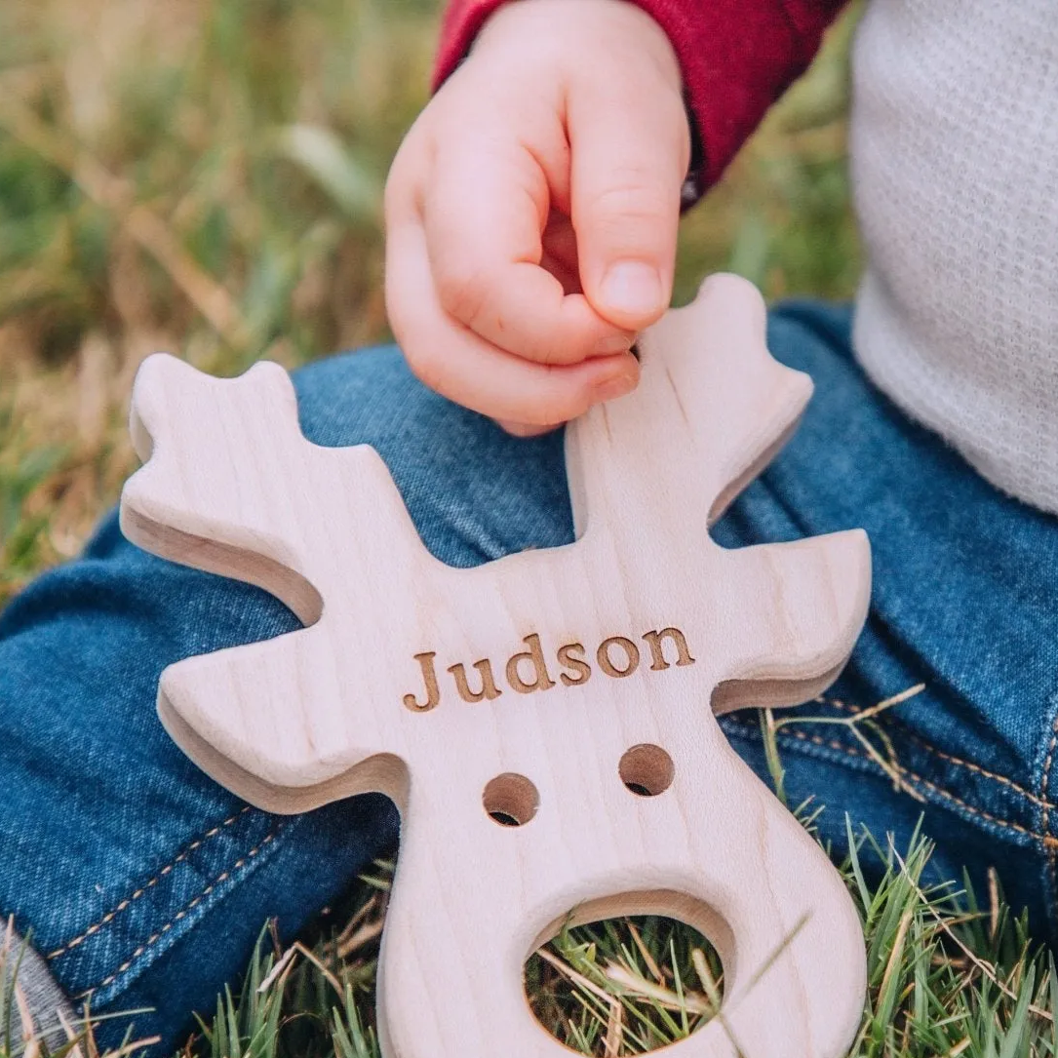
If you measured the reindeer antler at (x=253, y=484) with a tape, what would you get along its longest side (centimetres)? Answer: roughly 4.8 cm
What does the reindeer antler at (x=253, y=484) measure across (centimetres)? Answer: roughly 2.9 cm
What's the distance from my viewpoint to the reindeer antler at (x=253, y=484) (centimetres)? Answer: roughly 41.8 cm
How far is the engraved name judson at (x=537, y=668) located from the reindeer antler at (x=253, y=484) (centimetres)? Answer: roughly 5.1 cm
Let me know the length of the engraved name judson at (x=537, y=668). Report lengths in centimetres. Answer: roughly 4.3 cm
